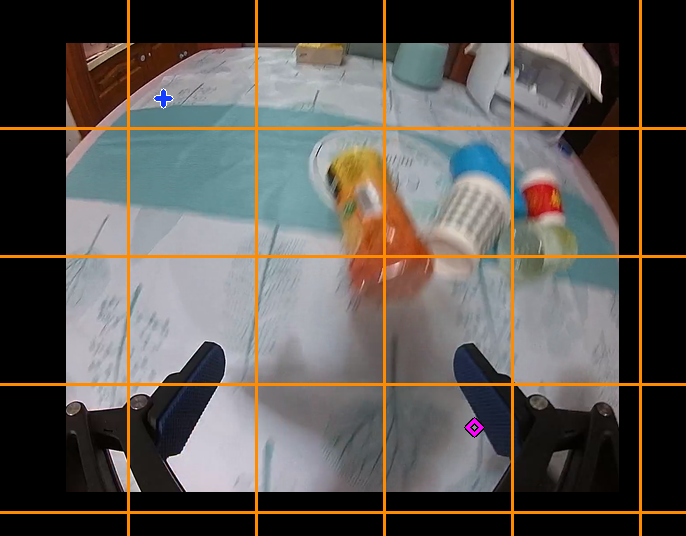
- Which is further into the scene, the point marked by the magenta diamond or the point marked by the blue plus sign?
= point marked by the blue plus sign
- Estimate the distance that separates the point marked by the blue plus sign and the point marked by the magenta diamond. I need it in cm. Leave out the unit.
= 69.9
